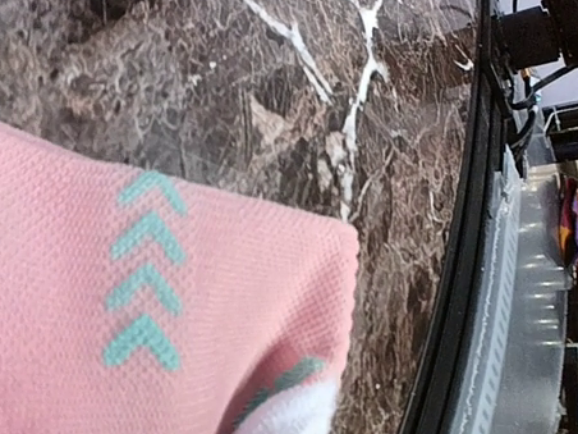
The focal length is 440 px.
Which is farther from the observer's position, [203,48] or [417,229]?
[417,229]

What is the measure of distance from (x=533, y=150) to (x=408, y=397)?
453mm

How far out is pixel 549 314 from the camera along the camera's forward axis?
0.468 metres

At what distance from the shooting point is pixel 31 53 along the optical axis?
0.254 ft

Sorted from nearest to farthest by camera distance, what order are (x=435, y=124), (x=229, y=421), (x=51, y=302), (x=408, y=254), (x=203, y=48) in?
(x=51, y=302) → (x=229, y=421) → (x=203, y=48) → (x=408, y=254) → (x=435, y=124)

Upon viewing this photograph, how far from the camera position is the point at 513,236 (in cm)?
33.8

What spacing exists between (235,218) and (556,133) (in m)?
0.779

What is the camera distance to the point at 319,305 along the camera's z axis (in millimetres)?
103

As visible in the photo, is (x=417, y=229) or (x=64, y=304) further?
(x=417, y=229)

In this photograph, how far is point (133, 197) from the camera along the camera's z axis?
0.243ft

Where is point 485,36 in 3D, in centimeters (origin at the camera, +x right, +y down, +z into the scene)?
(19.5, -18.1, 38.4)

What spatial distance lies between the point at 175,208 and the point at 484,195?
0.272 metres

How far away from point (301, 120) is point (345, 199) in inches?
1.28

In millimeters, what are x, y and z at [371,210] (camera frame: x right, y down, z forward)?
(32, -3, 169)

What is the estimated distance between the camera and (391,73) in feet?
0.667

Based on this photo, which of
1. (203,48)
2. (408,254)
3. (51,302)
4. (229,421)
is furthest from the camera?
(408,254)

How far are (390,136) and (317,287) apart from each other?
10.8 centimetres

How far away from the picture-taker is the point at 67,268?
65 millimetres

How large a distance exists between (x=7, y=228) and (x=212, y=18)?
3.43 inches

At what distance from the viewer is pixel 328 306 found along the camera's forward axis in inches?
4.09

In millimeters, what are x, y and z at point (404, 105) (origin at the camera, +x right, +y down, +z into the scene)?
(57, -56, 209)

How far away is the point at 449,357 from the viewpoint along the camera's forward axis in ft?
0.698

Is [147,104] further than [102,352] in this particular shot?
Yes
